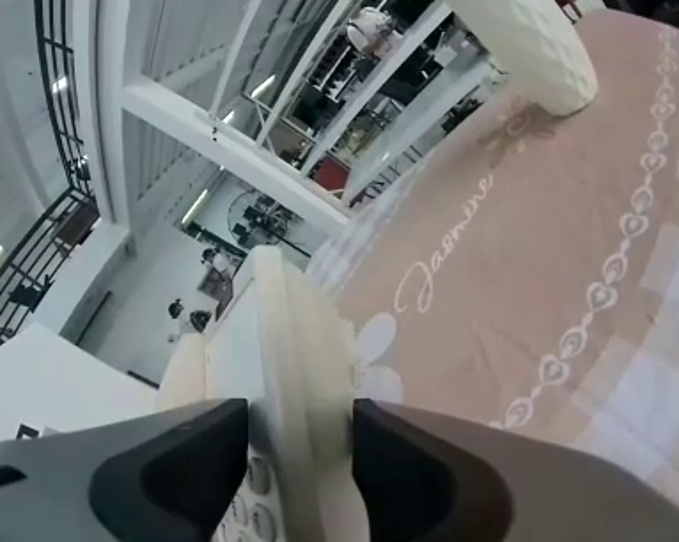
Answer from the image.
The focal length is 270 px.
nearest to cam (the spot at (68, 220)|the spot at (454, 326)) = spot at (454, 326)
the spot at (119, 110) depth (feet) = 5.1
measured depth of the spot at (486, 319) (feet) = 0.6
the spot at (135, 94) z-depth (feet) = 4.8
which nearer the spot at (130, 80) or the spot at (460, 385) = spot at (460, 385)
